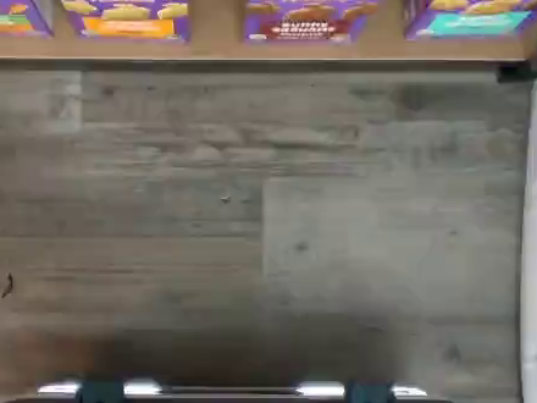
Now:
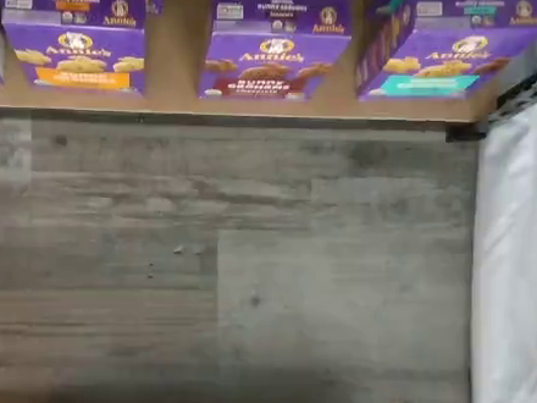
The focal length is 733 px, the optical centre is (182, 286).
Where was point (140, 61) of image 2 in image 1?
[184, 7]
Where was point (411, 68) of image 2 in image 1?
[459, 6]
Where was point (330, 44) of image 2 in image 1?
out of view
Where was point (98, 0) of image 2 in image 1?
out of view
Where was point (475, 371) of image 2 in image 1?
[525, 316]
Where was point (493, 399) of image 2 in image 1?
out of view
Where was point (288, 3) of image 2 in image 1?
out of view
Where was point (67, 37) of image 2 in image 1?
out of view
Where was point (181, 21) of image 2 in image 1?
out of view
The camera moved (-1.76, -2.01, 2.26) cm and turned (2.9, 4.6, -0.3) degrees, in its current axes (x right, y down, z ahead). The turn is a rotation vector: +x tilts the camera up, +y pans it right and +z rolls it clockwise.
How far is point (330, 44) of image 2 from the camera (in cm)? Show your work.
Same point in image 1: out of view, so can't triangulate
Depth ≈ 74.4 cm
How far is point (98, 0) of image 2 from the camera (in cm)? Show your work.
Same point in image 1: out of view, so can't triangulate
Depth ≈ 71.2 cm
